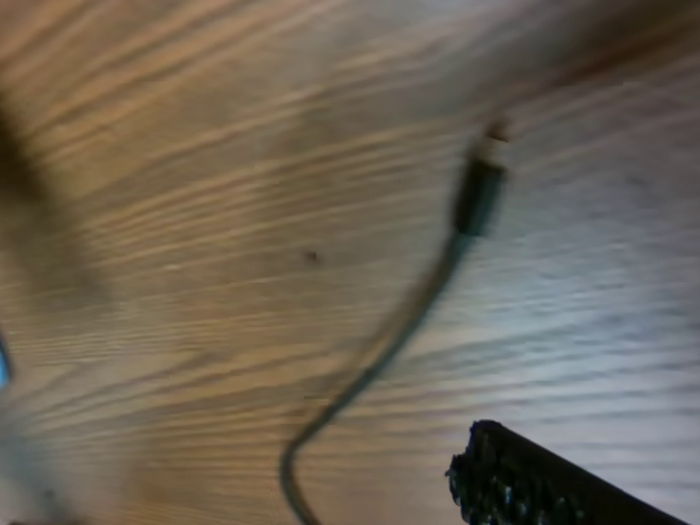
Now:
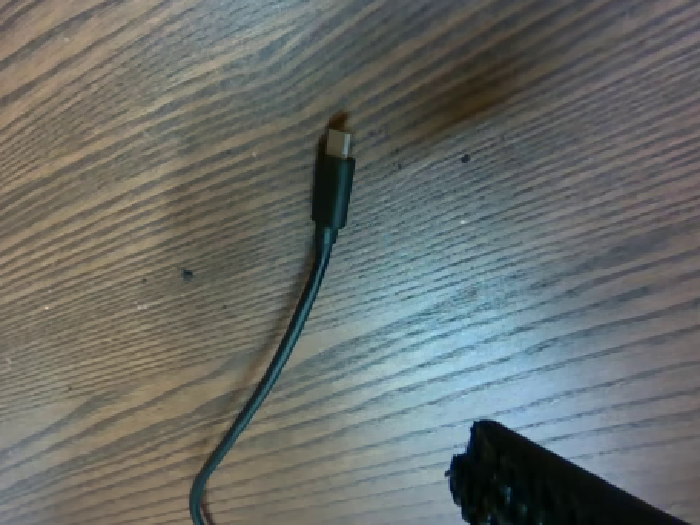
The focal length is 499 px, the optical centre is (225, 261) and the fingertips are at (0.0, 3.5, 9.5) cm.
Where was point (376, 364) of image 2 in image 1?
[491, 372]
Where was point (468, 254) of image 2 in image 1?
[620, 280]
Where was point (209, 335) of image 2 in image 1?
[324, 316]
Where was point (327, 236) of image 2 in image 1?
[462, 242]
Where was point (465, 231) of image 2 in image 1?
[621, 256]
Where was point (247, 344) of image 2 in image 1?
[361, 331]
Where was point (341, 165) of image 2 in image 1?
[488, 175]
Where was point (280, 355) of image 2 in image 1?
[390, 347]
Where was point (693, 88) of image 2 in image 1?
out of view
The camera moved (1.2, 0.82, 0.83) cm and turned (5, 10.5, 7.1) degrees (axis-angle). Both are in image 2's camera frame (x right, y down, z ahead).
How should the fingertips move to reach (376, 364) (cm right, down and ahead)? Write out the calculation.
Match in image 1: (491, 372)
Lens distortion: small, but the shift is too small to rely on once the turn is undone
Depth by eye ~ 17.4 cm
Right of the camera = (x - centre x) * depth / focal length = (376 - 225) * 17.4 / 499 = 5.3 cm
Down from the camera = (y - centre y) * depth / focal length = (364 - 261) * 17.4 / 499 = 3.6 cm
Offset = (right, down, depth) - fingertips = (5.3, 3.6, 17.4) - (0.0, 3.5, 9.5) = (5.3, 0.1, 7.9) cm
Between the fingers? no
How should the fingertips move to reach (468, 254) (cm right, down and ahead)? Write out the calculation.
Match in image 1: (620, 280)
Lens distortion: small
Corrected for the turn = (620, 280) rotated by (-5, -10.5, -7.1) degrees = (492, 281)
Shift in y = 281 - 254 = 27 px
Pixels from centre = 281 - 261 = 20 px
Depth = (focal length * move down - pixels from centre * move ahead) / shift = (499 * 0.82 - 20 * 0.83) / 27 = (409.18 - 16.6) / 27 = 392.58 / 27 = 14.5 cm
Right of the camera = (x - centre x) * depth / focal length = (468 - 225) * 14.5 / 499 = 7.1 cm
Down from the camera = (y - centre y) * depth / focal length = (254 - 261) * 14.5 / 499 = -0.2 cm
Offset = (right, down, depth) - fingertips = (7.1, -0.2, 14.5) - (0.0, 3.5, 9.5) = (7.1, -3.7, 5.0) cm
Between the fingers? no
